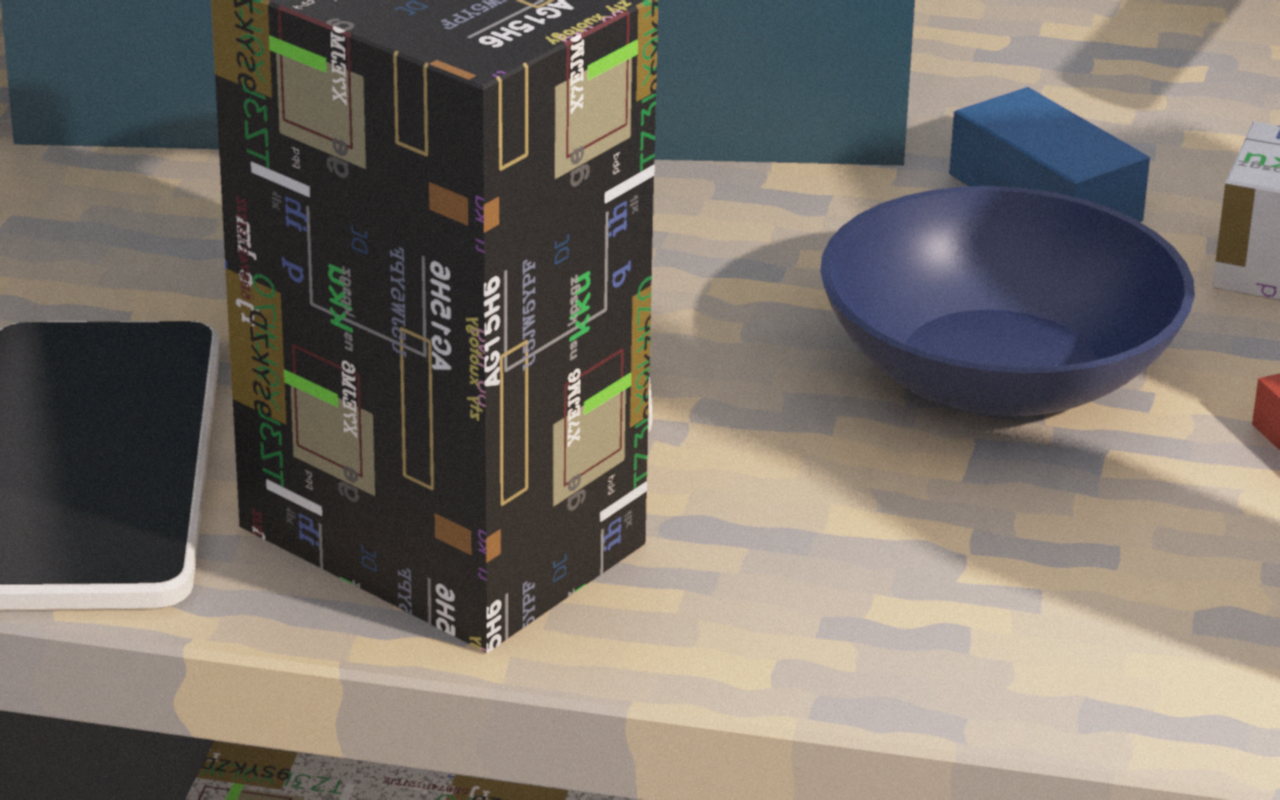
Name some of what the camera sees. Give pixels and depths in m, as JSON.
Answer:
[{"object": "bowl", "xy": [1006, 296], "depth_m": 1.055}]

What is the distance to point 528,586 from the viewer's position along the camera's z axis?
906 mm

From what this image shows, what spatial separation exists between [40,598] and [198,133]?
0.880ft

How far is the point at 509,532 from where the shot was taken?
890 mm

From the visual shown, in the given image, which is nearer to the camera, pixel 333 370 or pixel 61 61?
pixel 333 370

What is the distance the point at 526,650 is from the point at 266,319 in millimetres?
112

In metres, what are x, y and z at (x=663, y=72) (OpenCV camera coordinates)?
(0.008, -0.109, 1.124)

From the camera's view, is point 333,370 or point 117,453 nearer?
point 333,370

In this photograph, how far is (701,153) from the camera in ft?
3.74

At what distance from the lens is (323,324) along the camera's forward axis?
0.89 metres

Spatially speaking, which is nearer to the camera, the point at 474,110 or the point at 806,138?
the point at 474,110

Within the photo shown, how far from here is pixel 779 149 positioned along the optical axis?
1.14 metres

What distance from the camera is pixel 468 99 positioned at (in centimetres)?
81.8

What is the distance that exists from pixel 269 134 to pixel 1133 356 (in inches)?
10.43

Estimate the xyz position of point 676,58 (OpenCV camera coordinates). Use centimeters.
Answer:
(1.2, -11.3, 112.1)

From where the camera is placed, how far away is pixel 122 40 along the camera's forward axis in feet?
3.68

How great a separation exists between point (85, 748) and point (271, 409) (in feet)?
2.53

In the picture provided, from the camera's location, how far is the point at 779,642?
91.0cm
